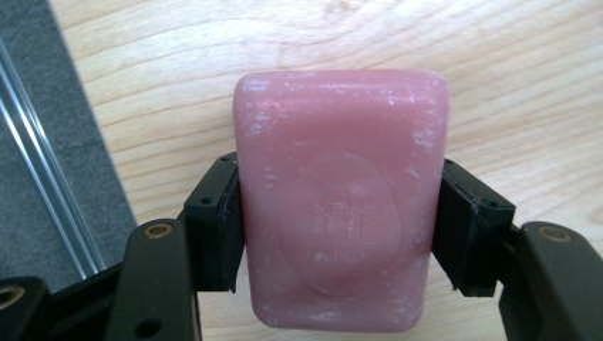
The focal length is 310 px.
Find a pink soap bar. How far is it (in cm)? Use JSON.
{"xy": [340, 131], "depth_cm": 7.1}
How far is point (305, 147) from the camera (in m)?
0.072
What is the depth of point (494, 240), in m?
0.070
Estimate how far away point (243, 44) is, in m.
0.107
